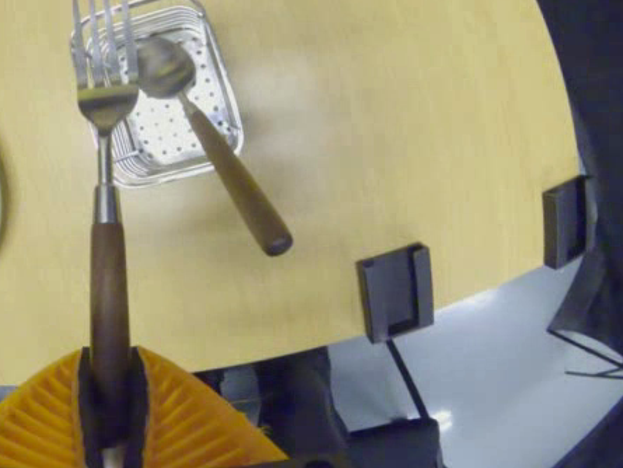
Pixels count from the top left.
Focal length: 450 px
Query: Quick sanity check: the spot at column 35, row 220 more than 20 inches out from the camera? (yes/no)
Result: no
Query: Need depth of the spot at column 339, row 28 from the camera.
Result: 30 centimeters
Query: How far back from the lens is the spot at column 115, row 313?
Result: 12 centimeters
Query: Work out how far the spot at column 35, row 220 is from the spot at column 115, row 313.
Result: 23 centimeters
